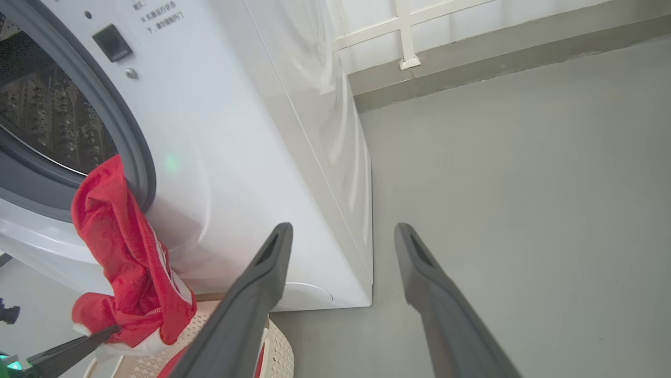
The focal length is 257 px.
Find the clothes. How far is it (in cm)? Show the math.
Location: (126, 251)
Edges: (74, 198), (157, 351)
Apparent span = sqrt((157 - 74)^2 + (351 - 198)^2) = 174 px
Actual span ≈ 20.2 cm
Depth = focal length * actual span / apparent span = 257 * 20.2 / 174 = 29.8 cm
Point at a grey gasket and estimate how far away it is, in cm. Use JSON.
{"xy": [126, 158], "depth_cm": 25.7}
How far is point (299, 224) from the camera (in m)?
0.284
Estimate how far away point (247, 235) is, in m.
0.308
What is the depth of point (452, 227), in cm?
51.8
